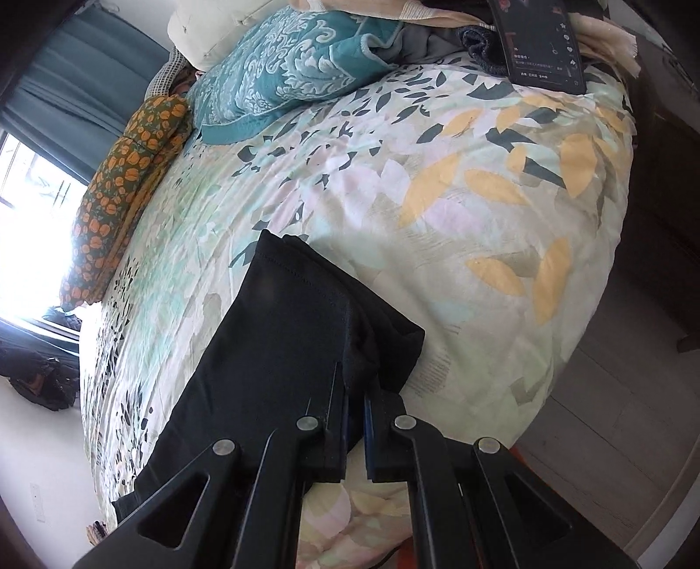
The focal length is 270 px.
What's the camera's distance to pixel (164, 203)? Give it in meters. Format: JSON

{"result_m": 0.581}

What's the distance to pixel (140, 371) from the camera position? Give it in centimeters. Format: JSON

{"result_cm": 35.3}

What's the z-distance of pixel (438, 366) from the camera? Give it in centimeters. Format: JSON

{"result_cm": 12.1}

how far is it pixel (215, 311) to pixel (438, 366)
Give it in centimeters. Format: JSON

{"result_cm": 21.2}

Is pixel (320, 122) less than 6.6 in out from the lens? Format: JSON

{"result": false}

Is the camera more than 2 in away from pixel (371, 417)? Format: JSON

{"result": true}

